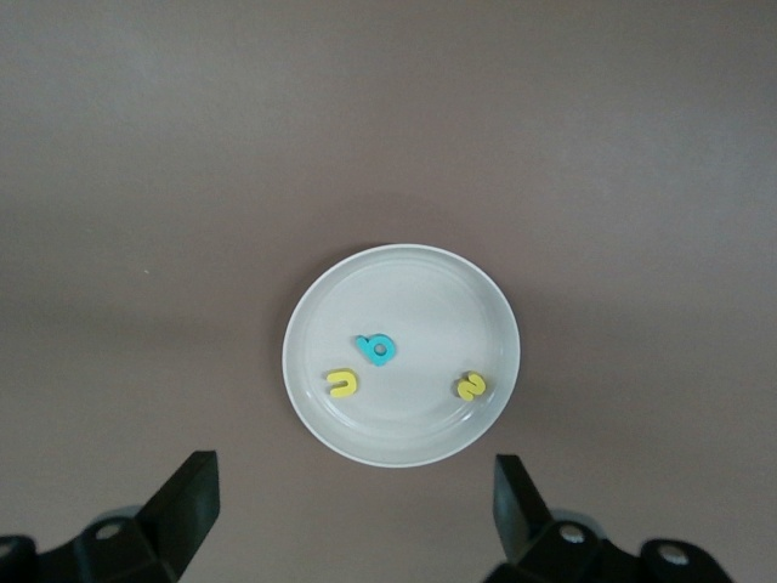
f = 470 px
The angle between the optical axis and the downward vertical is 13°.
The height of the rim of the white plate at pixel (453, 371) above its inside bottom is 20 mm.
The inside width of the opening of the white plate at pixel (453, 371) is 189 mm.
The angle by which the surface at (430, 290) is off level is 8°.
